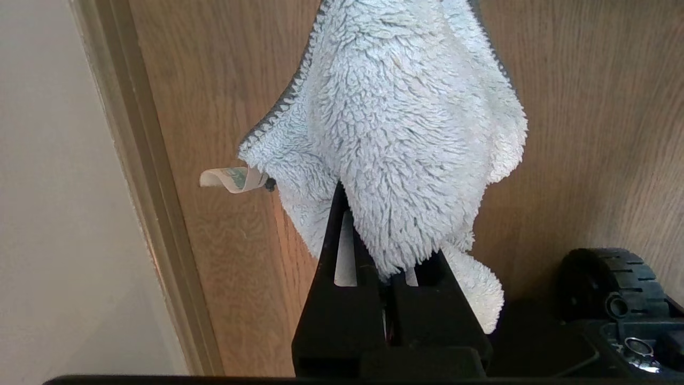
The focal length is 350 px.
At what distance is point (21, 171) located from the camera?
29.7cm

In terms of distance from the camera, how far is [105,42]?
0.38 m

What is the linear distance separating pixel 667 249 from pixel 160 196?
2.357 feet

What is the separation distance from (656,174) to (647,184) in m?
0.02

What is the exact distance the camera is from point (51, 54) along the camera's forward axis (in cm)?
32.4

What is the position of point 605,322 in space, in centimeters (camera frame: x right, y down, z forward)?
(26.6, 12.7, 34.8)

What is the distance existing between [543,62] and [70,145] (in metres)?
0.53

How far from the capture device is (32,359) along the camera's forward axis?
30.9 centimetres

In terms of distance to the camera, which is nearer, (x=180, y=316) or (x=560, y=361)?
(x=560, y=361)

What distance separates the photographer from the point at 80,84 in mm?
356

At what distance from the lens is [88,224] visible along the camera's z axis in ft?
1.21

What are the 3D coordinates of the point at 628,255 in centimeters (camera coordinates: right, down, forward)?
(36.7, 7.5, 44.2)

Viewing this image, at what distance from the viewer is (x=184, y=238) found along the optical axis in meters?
0.52

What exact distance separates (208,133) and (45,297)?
0.24 metres

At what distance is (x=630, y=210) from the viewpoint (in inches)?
18.76

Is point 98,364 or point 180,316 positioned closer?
point 98,364

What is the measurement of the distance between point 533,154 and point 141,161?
50.2cm

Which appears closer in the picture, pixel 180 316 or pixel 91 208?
pixel 91 208

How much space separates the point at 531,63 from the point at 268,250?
43.3cm

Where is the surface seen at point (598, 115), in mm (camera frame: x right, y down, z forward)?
(322, -103, 433)

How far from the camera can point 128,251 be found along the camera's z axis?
42.7 cm
